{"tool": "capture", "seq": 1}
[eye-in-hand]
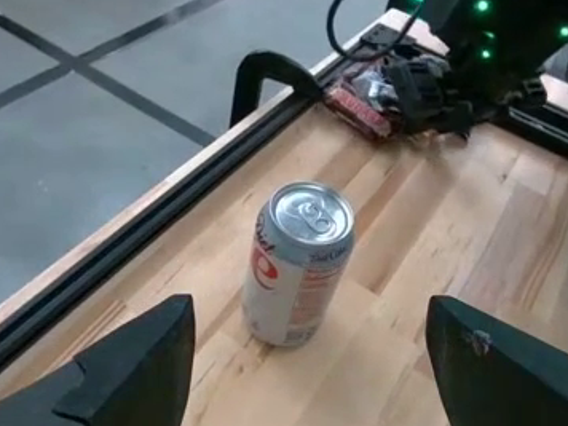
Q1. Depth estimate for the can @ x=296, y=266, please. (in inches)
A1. 12.7 inches.

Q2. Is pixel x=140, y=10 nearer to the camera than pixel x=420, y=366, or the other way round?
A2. Pixel x=420, y=366.

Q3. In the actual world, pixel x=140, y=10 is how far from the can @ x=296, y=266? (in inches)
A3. 99.0 inches.

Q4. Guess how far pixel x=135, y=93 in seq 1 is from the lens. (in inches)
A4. 80.8 inches.

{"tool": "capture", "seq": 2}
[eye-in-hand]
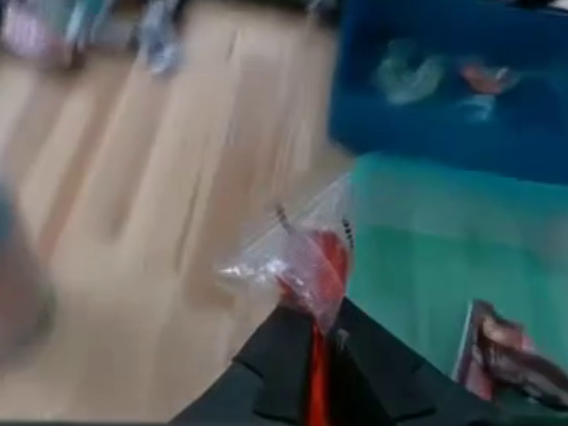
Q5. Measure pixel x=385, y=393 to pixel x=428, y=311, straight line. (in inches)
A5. 13.0 inches.

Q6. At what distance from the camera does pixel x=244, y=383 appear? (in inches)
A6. 2.6 inches.

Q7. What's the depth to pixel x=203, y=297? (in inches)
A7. 14.2 inches.

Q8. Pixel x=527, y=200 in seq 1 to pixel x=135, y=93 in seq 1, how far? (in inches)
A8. 69.8 inches.

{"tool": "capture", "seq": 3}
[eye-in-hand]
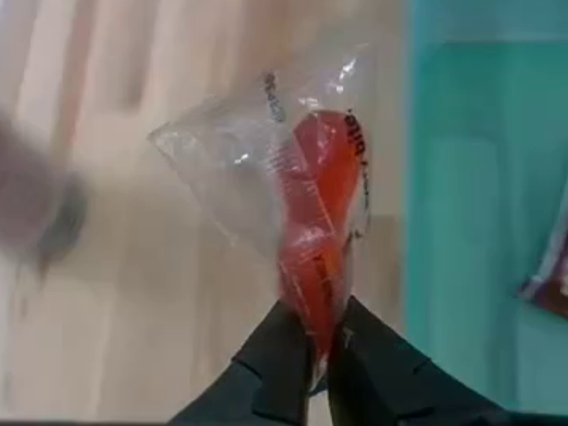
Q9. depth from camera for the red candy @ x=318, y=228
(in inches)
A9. 3.7 inches.

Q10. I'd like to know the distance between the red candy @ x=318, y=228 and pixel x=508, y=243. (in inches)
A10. 8.8 inches.

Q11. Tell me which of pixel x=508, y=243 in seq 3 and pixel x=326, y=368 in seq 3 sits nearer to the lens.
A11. Pixel x=326, y=368 in seq 3.

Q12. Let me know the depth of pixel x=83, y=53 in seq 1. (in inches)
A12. 86.3 inches.

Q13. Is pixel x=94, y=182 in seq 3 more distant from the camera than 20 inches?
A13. No.

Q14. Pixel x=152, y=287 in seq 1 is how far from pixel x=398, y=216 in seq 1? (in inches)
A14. 9.8 inches.

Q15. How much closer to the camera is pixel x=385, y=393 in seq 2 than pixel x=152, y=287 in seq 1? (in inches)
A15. 13.8 inches.

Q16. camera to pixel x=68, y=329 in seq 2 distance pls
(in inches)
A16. 13.1 inches.

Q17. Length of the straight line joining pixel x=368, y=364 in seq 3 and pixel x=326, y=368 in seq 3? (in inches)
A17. 0.8 inches.

